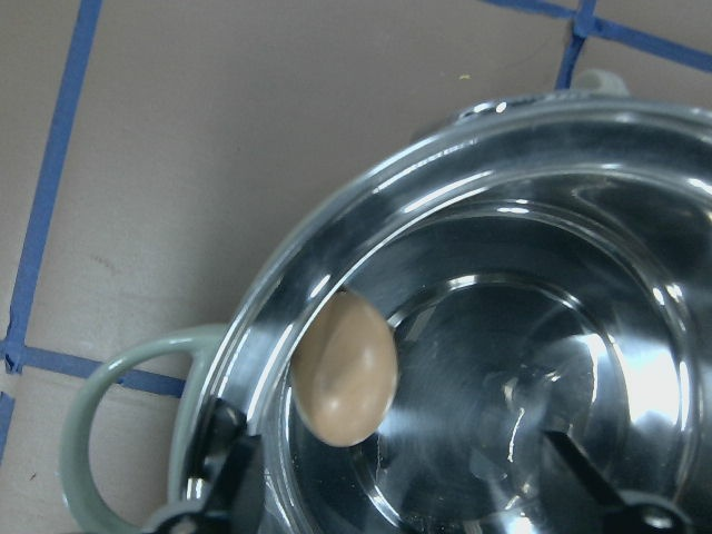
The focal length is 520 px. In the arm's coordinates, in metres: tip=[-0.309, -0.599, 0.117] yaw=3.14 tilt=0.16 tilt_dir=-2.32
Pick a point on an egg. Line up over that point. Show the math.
Egg: at (345, 358)
Where the gripper would land: (379, 415)
Error right in the picture ≈ -0.014 m
Error up in the picture ≈ 0.024 m
Picture right, in the arm's axes = (cos(yaw), sin(yaw)) = (cos(3.14), sin(3.14)) = (-1.000, 0.002)
Picture up, in the arm's axes = (-sin(yaw), cos(yaw)) = (-0.002, -1.000)
Move = error right × picture right + error up × picture up = -0.014 × (-1.000, 0.002) + 0.024 × (-0.002, -1.000) = (0.014, -0.024) m
Target = tip + move = (-0.309, -0.599) + (0.014, -0.024) = (-0.295, -0.623) m
Length of the move = √(0.014² + (-0.024)²) = 0.028 m
Lined up before moving (within 0.02 m)? 0.028 ≥ 0.02, so no
